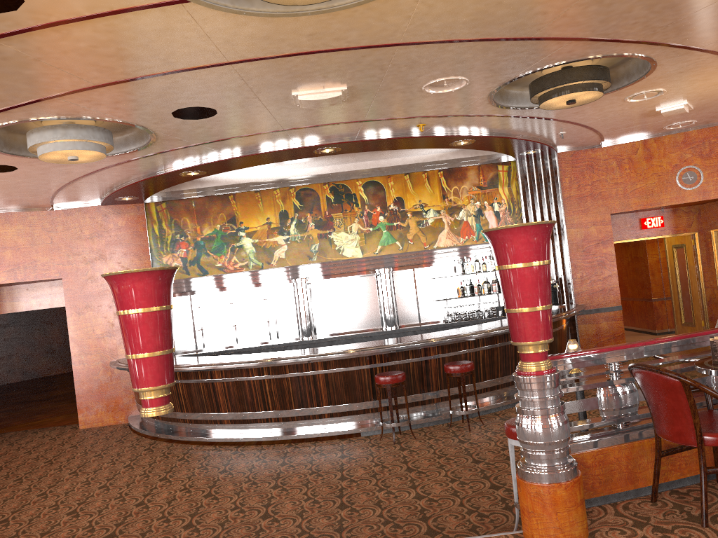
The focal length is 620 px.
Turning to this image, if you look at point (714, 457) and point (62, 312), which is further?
point (62, 312)

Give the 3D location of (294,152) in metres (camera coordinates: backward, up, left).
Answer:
(-7.81, 1.57, 0.81)

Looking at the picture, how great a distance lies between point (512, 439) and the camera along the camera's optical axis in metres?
4.14

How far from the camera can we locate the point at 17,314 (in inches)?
782

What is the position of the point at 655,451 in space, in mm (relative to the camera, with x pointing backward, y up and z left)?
(-3496, -979, -1670)

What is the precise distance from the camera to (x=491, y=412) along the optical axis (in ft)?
25.6

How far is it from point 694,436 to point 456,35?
10.6 feet

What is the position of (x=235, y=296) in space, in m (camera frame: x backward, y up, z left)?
(-10.59, -0.32, 2.10)

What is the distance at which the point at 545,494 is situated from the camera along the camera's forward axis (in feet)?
10.2

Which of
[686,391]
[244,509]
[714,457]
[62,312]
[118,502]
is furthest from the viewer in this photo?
[62,312]

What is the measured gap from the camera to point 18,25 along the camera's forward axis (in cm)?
374

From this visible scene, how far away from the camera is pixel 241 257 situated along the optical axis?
409 inches

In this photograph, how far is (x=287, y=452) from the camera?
7.07 meters

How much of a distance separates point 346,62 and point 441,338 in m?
3.65

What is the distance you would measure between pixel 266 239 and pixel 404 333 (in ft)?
9.15

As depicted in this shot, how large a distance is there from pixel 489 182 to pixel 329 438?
525cm

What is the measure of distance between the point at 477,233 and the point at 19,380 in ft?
53.3

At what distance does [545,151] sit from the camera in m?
9.94

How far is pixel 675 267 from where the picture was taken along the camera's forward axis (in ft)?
37.5

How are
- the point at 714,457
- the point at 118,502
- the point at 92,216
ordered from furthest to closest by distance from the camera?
1. the point at 92,216
2. the point at 118,502
3. the point at 714,457

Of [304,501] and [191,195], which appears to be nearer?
[304,501]

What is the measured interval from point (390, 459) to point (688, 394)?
366cm

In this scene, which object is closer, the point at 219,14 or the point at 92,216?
the point at 219,14
